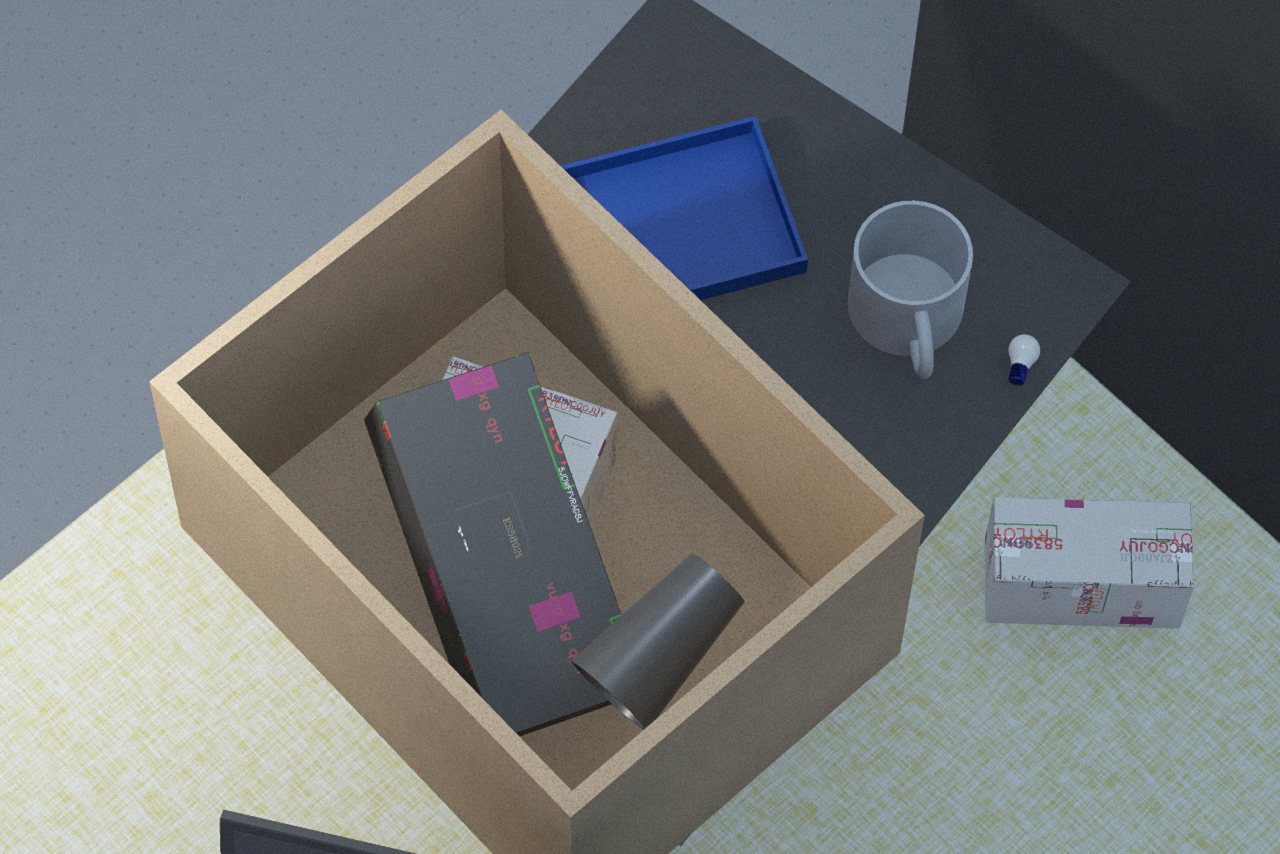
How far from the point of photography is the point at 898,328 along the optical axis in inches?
109.02

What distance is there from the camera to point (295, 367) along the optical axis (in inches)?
104.63

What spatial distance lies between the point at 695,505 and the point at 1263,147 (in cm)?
56.4

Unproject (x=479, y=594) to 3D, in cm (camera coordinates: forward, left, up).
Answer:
(260.1, 10.5, -10.9)

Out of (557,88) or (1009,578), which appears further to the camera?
(557,88)

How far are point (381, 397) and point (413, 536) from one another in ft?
0.567

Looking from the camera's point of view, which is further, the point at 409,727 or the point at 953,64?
the point at 953,64

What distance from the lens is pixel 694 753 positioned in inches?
98.88

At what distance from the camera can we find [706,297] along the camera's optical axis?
2.820 meters

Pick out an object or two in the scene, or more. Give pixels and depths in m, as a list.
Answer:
- mug (910, 280): 2.826 m

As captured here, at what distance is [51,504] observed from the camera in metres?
3.454

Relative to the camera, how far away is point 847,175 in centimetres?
286.8

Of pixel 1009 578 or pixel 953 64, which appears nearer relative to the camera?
pixel 1009 578

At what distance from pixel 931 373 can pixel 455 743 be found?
461mm

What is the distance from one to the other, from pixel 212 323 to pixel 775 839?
1071 millimetres

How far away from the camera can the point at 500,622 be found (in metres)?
2.600

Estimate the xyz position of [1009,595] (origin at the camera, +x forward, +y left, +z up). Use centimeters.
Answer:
(267.2, -24.8, -11.3)

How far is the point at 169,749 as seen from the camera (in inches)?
104.99
